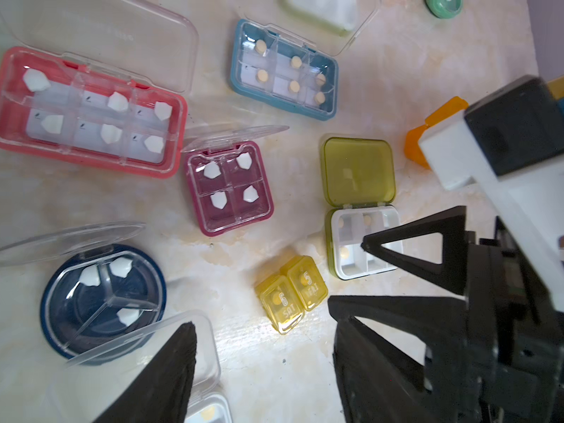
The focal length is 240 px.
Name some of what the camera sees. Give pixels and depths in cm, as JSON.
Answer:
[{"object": "navy round box", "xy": [102, 300], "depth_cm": 15.3}, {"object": "blue box", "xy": [284, 69], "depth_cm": 23.8}, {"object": "pink box", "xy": [84, 111], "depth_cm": 15.7}]

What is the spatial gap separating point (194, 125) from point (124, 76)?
0.192ft

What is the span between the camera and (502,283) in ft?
0.418

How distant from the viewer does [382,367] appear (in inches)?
2.92

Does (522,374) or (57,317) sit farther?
(57,317)

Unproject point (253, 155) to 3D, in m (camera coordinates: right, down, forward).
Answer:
(-0.027, -0.048, 0.210)

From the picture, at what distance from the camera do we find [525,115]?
99 millimetres

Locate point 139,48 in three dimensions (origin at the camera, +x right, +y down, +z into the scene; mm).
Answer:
(-119, -127, 183)

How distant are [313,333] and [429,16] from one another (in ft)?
1.480

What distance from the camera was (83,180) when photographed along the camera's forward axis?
0.161 meters

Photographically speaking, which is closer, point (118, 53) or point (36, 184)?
point (36, 184)

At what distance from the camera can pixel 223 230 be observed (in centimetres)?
19.2

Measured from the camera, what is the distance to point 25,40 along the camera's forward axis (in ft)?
0.490

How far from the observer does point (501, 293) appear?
12.2cm

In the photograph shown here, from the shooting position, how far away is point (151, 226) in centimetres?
18.0

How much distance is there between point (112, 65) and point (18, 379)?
216 mm

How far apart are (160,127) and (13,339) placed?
166 millimetres
